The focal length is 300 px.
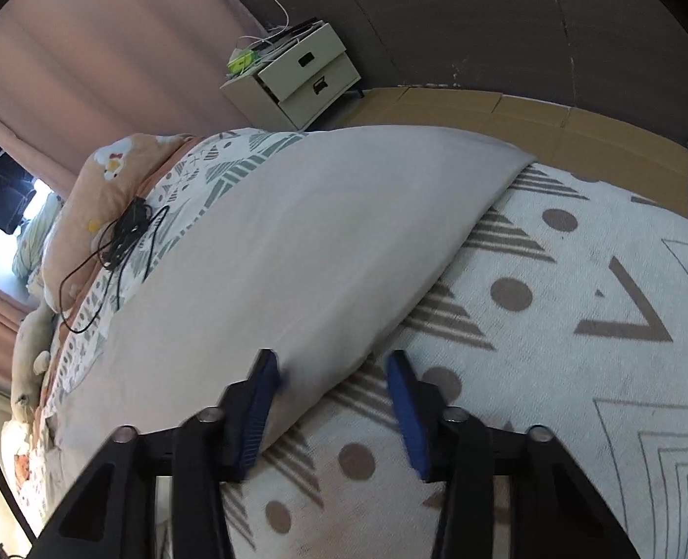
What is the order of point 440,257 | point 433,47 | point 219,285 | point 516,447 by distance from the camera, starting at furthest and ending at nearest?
1. point 433,47
2. point 219,285
3. point 440,257
4. point 516,447

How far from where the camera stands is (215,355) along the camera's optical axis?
0.162m

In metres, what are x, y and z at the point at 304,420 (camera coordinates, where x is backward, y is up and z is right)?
(-0.124, -0.061, -0.017)

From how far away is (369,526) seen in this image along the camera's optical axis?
0.087m

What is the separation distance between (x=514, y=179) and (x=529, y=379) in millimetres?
95

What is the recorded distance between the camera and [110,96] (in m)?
0.933

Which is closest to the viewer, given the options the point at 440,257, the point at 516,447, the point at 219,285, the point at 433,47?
the point at 516,447

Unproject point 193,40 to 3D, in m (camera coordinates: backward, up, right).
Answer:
(-1.007, 1.132, -0.694)

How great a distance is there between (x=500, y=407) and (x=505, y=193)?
0.315 ft

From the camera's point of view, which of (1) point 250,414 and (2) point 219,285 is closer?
(1) point 250,414

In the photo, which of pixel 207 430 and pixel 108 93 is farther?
pixel 108 93

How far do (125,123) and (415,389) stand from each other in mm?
1595

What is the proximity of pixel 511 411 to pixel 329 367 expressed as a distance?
0.073m

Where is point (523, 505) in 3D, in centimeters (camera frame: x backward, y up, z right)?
(-5.0, -5.4, 4.4)

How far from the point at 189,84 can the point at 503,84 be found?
1316 mm

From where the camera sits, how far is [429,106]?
0.983 meters

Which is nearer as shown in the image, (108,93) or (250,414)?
(250,414)

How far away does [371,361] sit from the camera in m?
0.124

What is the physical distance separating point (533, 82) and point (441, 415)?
41.73 inches

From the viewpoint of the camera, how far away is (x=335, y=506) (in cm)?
9.7

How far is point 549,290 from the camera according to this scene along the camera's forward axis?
98 mm

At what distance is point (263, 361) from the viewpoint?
109mm

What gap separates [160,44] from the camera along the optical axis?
935mm
